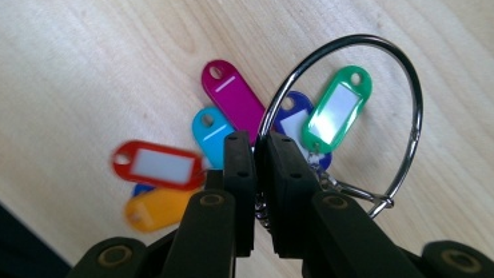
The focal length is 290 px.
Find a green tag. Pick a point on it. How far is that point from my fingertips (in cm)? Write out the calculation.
Where the fingertips would meet: at (256, 162), depth ≈ 11.2 cm
Green tag: at (326, 126), depth ≈ 14.9 cm
Ahead = object depth - fingertip depth = 14.9 - 11.2 = 3.7 cm
Right of the fingertips ≈ 3.9 cm
Down from the fingertips ≈ -1.6 cm
Distance = √(ahead² + right² + down²) = √(3.7² + 3.9² + (-1.6)²) = 5.6 cm
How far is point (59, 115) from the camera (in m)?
0.148
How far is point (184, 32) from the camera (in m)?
0.140
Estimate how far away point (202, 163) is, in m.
0.154
